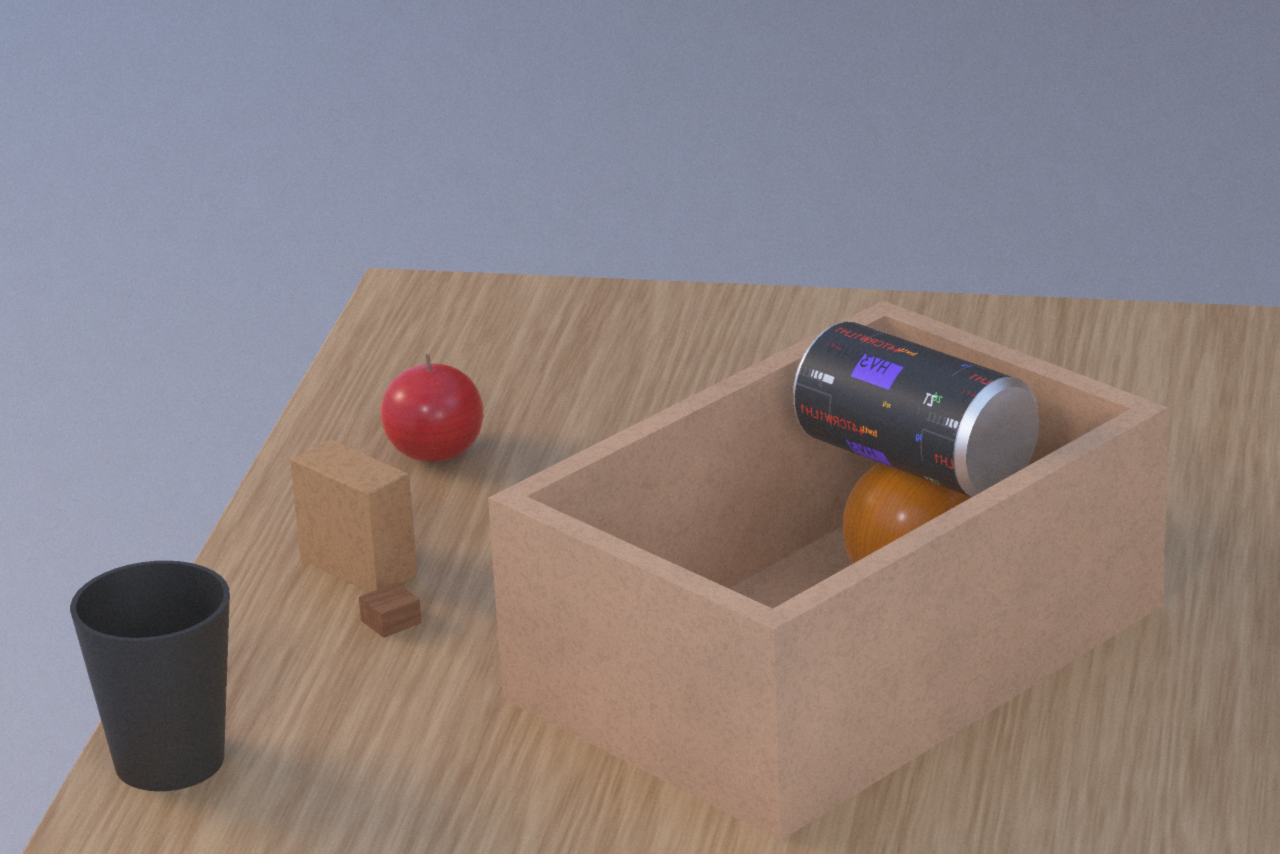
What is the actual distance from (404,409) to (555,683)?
29.9cm

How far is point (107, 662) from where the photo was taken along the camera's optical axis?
1.875 metres

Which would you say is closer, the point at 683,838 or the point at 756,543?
the point at 683,838

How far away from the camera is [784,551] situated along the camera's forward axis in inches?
82.31

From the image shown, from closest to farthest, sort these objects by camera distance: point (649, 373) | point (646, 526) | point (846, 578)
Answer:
point (846, 578)
point (646, 526)
point (649, 373)

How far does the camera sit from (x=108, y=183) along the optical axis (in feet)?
13.822

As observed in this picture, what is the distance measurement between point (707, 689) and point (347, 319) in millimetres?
617

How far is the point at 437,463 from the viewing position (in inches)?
87.23

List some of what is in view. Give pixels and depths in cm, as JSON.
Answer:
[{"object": "box", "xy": [354, 516], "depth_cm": 206.7}, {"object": "cup", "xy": [158, 669], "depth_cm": 187.2}]

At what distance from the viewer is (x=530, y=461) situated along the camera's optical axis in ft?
7.259

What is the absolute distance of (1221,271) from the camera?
12.747 feet

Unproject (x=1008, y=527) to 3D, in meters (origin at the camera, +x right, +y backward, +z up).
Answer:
(0.186, -1.909, -0.051)

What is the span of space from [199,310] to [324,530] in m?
1.849

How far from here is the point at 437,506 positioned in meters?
2.169

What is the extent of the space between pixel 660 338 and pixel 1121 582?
447mm

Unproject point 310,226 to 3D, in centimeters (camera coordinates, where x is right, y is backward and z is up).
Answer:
(-35.6, -408.6, 21.7)

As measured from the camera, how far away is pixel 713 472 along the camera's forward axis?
202.5 centimetres

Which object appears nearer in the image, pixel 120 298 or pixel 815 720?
pixel 815 720
